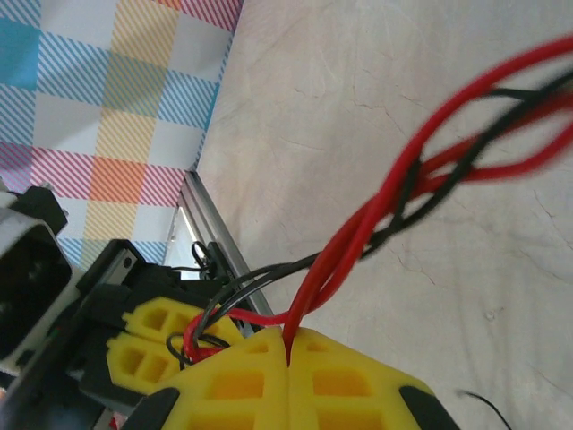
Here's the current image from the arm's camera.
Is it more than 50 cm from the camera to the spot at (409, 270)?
no

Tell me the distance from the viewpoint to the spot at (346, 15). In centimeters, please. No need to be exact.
32 cm

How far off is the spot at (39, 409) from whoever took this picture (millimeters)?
139 mm

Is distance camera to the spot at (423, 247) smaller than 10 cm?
no

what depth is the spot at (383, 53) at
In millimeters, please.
276 mm

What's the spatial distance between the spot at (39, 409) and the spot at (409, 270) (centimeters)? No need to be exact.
21 cm

